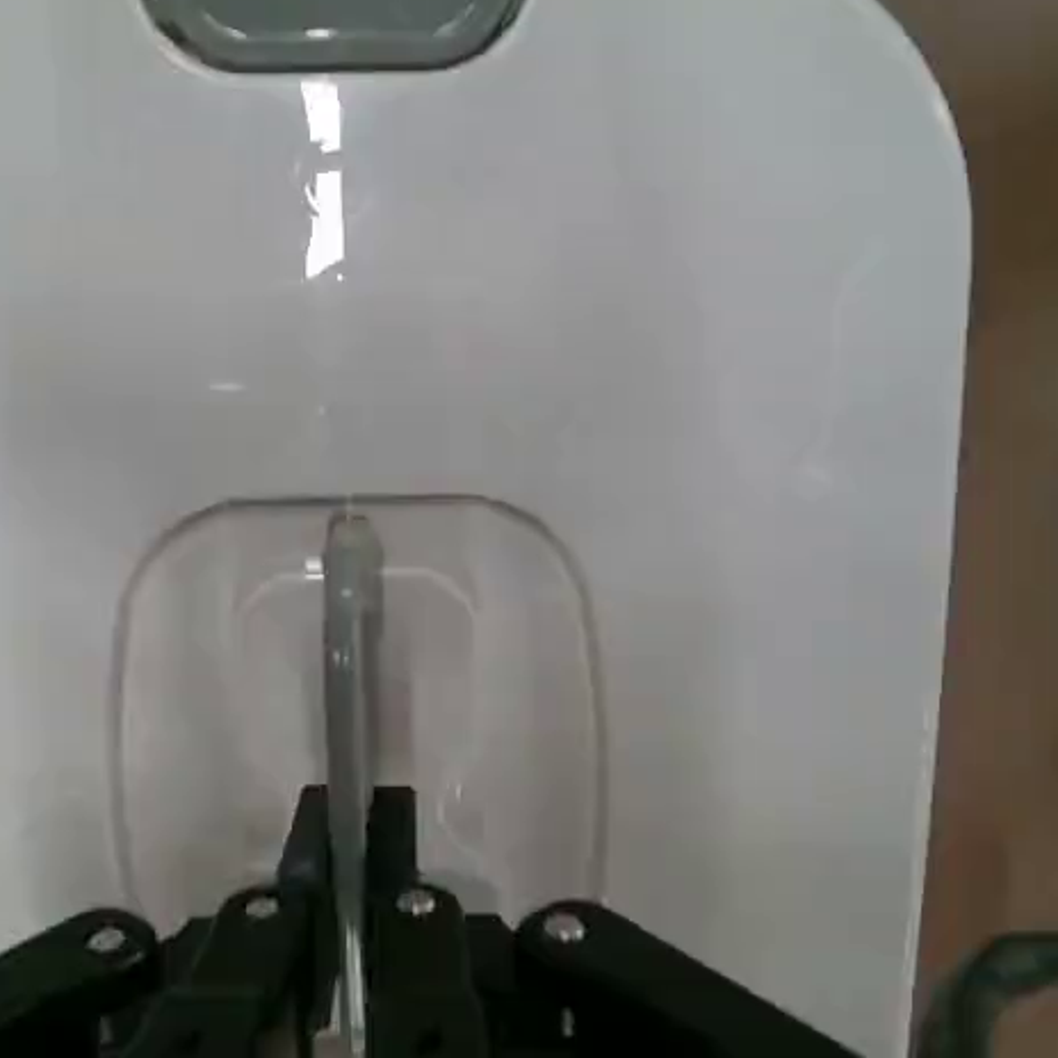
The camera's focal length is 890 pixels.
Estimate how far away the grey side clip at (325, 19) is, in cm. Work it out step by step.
True size ≈ 6.0 cm
Edges: (151, 19), (514, 19)
Size in the image = 514 - 151 = 363 px
Depth = focal length × true size / size in the image = 890 × 6.0 / 363 = 14.7 cm
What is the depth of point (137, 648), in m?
0.17
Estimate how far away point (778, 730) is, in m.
0.17
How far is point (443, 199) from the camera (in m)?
0.15
